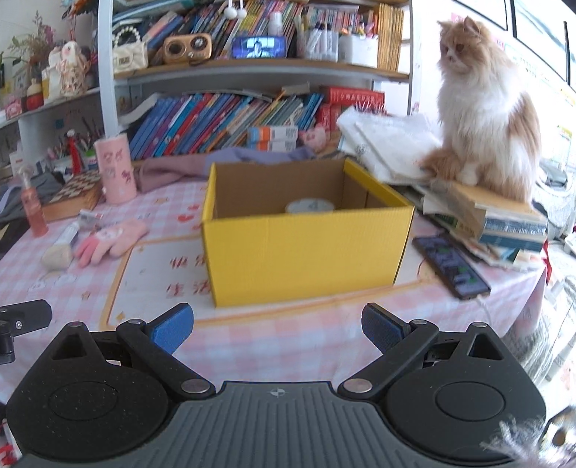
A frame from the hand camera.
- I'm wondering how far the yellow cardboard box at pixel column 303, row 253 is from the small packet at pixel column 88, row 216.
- The estimated distance from the yellow cardboard box at pixel column 303, row 253 to the small packet at pixel column 88, row 216 is 43.9 cm.
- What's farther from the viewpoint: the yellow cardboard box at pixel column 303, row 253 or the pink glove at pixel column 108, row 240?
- In terms of distance to the camera, between the yellow cardboard box at pixel column 303, row 253 and the pink glove at pixel column 108, row 240 the larger belongs to the pink glove.
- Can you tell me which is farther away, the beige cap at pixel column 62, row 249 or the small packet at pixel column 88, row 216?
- When the beige cap at pixel column 62, row 249 and the small packet at pixel column 88, row 216 are compared by camera distance, the farther is the small packet.
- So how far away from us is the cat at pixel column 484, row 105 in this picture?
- Relative to the camera, the cat at pixel column 484, row 105 sits at a depth of 34.2 cm.
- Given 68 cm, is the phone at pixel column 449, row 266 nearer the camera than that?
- Yes.
